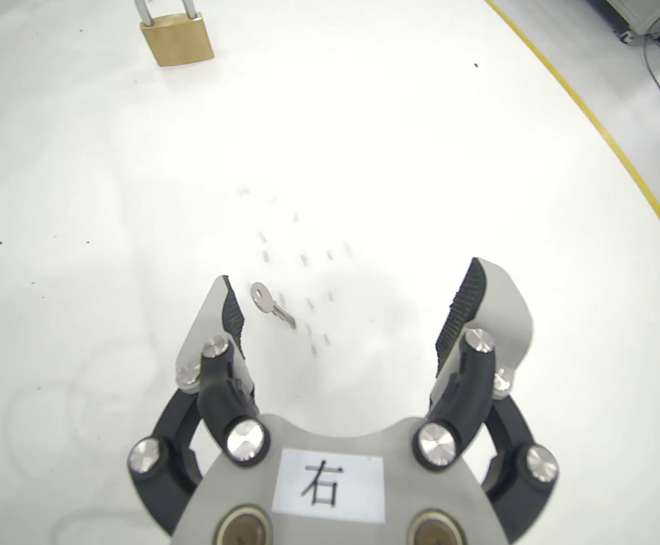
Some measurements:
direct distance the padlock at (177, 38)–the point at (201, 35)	18 millimetres
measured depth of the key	165 millimetres
